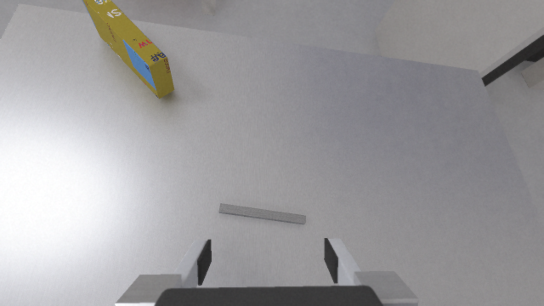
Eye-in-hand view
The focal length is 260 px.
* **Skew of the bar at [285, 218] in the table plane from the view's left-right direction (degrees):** 6
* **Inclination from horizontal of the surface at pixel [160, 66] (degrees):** 89
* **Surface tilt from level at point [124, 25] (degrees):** 0
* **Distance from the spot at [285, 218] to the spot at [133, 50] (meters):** 0.27
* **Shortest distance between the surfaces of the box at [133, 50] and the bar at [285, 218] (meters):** 0.17
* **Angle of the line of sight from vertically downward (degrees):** 26
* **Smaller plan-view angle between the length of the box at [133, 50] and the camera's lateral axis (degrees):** 44
